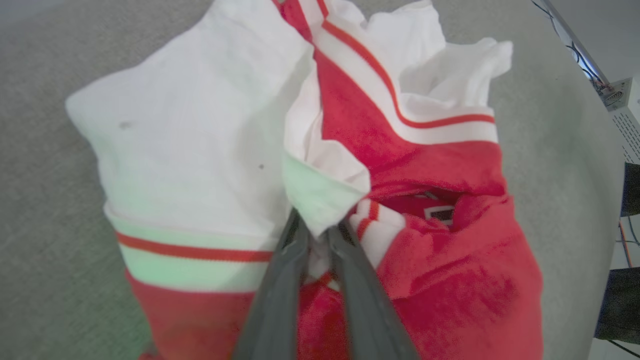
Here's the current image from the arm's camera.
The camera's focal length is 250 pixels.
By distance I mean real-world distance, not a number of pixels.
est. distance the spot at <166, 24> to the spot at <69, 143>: 90 mm
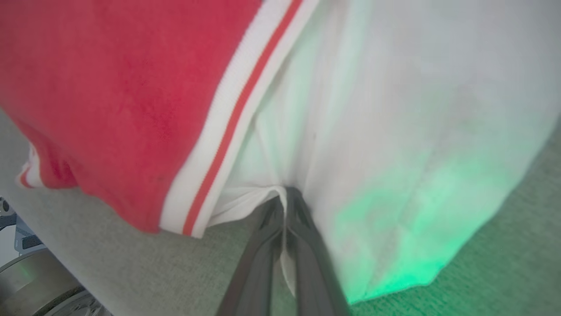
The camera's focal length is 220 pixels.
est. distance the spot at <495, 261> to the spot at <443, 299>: 26 mm
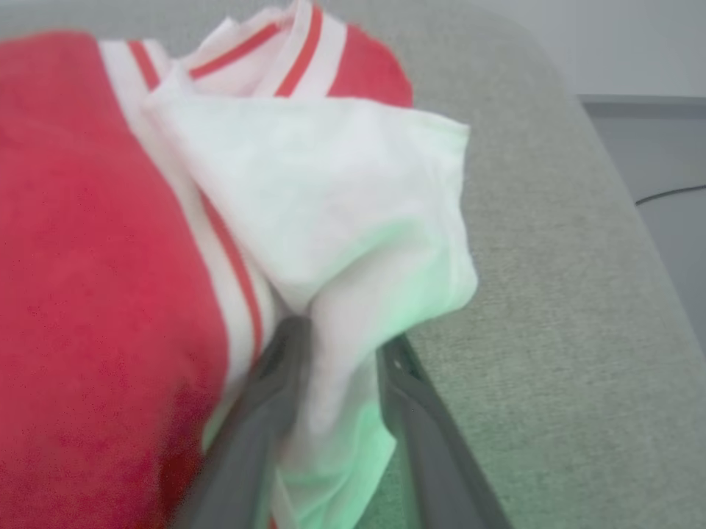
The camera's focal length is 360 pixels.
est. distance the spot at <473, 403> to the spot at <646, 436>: 67 mm
